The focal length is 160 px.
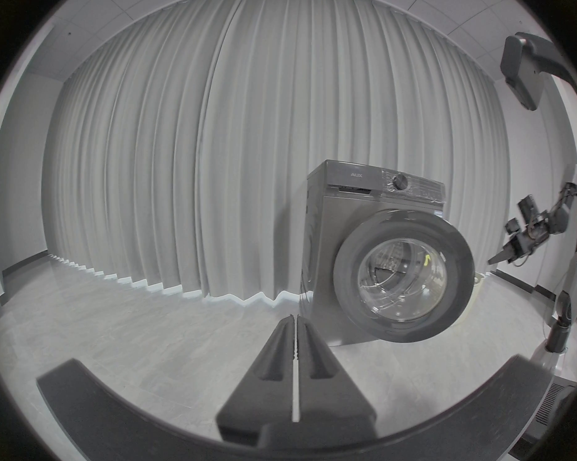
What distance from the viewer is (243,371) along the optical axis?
1.761 feet

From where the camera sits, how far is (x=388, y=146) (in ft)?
2.904

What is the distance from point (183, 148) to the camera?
819 mm

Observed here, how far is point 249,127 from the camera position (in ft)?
2.670

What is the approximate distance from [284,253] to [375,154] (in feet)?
2.890

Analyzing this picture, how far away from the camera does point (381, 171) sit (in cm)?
51.2

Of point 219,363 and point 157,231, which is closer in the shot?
point 219,363

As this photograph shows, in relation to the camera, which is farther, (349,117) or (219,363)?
(349,117)

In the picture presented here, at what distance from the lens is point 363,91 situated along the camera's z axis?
813 mm

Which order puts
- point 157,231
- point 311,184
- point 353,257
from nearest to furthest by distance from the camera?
point 353,257 < point 311,184 < point 157,231

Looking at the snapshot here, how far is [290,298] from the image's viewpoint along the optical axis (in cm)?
109.3

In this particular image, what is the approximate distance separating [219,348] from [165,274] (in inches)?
28.14

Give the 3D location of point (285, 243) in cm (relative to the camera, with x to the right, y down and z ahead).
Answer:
(-1.9, 8.2, 102.0)

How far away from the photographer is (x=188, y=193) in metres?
0.895

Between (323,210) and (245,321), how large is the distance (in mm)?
775

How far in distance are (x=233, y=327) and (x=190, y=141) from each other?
113.3 centimetres

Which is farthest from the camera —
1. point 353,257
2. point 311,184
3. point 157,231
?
point 157,231

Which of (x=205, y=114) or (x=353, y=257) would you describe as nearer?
(x=353, y=257)

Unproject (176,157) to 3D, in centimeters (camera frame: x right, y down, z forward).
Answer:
(-68.7, -44.9, 82.1)

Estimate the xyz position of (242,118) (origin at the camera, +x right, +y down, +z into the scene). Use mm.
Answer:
(-263, -639, 784)

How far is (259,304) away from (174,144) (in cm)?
119.3

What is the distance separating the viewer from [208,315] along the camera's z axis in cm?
85.3

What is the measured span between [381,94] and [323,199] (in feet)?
3.274
